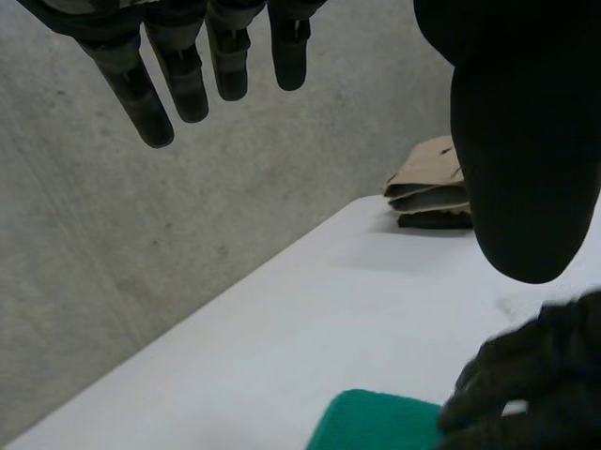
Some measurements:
Q: Pixel (316, 375) — depth?
(A) 207 mm
(B) 403 mm
A: B
Q: Estimate how far from the lens pixel (260, 284) is.
(A) 452 mm
(B) 700 mm
A: B
Q: Camera distance of pixel (50, 207)?
(A) 198 mm
(B) 329 mm
(C) 547 mm
A: C
Q: Next, the distance between pixel (305, 377) and pixel (221, 109).
(A) 553 mm
(B) 1161 mm
A: A
Q: Roughly how far is pixel (50, 207) from pixel (281, 131) in the actual scene?
(A) 1009 mm
(B) 485 mm
A: B
Q: Camera distance of pixel (305, 377)?
(A) 88 mm
(B) 407 mm
(C) 189 mm
A: B
